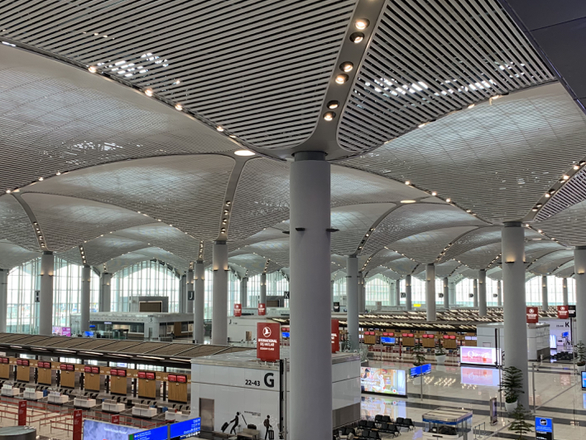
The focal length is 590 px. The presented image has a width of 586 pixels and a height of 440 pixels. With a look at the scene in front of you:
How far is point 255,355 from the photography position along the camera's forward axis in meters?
22.5

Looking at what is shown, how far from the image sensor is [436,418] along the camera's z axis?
18.4 m

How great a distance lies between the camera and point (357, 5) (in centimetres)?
847

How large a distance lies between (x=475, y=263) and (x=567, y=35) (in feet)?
218

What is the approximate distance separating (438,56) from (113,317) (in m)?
54.5

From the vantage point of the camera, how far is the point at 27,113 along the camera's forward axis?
1715cm

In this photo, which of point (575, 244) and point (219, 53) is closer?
point (219, 53)

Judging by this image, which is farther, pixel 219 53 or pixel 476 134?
pixel 476 134

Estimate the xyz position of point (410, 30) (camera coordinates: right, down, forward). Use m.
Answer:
(1.77, -2.85, 9.15)

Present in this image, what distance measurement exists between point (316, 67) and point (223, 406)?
46.8 ft

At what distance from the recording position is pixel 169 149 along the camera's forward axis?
20.9 m

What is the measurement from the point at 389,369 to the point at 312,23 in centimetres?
2112

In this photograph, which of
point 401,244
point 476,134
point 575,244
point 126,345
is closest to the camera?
point 476,134

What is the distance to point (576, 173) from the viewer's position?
70.1 ft

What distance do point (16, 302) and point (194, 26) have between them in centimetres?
5889

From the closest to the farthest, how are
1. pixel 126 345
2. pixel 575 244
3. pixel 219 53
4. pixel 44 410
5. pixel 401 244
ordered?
pixel 219 53
pixel 44 410
pixel 126 345
pixel 575 244
pixel 401 244

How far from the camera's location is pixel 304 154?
13.0 metres

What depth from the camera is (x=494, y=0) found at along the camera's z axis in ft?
28.0

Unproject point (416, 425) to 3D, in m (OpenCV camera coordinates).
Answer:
(4.62, 7.67, 21.72)

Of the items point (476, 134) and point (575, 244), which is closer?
point (476, 134)

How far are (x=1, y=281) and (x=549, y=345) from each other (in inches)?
1914

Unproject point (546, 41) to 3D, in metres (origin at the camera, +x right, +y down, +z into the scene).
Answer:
(1.36, -0.95, 3.27)

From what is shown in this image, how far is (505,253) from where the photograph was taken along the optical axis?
26.6 meters
